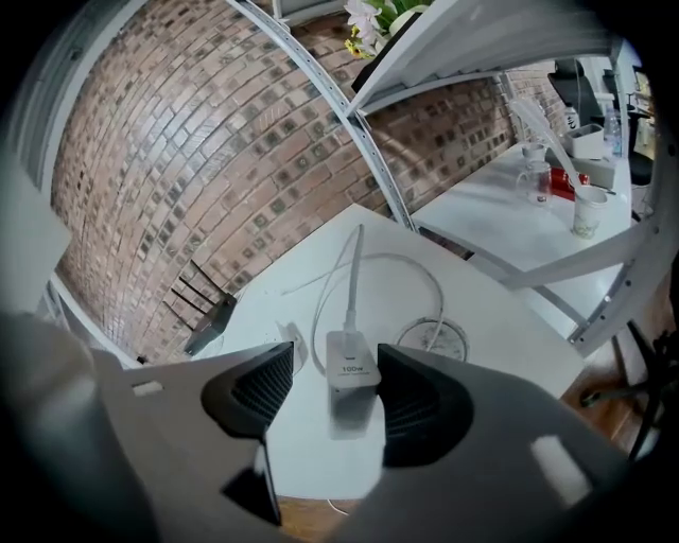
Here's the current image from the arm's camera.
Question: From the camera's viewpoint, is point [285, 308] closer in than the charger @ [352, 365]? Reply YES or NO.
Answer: NO.

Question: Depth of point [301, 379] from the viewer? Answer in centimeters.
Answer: 16.1

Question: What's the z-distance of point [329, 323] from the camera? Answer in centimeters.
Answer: 20.7

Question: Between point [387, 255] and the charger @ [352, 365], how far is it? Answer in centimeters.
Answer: 19.1

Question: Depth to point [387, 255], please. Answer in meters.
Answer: 0.238

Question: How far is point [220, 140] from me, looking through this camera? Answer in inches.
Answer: 14.2

